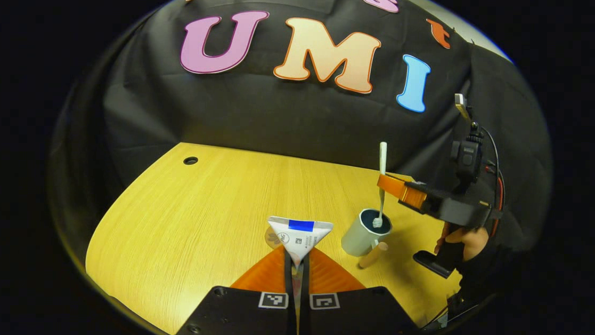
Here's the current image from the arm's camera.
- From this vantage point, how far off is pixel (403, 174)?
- 71.8cm
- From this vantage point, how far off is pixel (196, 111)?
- 51.4cm
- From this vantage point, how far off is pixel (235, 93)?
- 49.3cm
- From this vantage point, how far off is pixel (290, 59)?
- 43.5cm
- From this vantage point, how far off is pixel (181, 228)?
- 29.8cm
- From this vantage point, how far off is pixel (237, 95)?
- 49.9cm
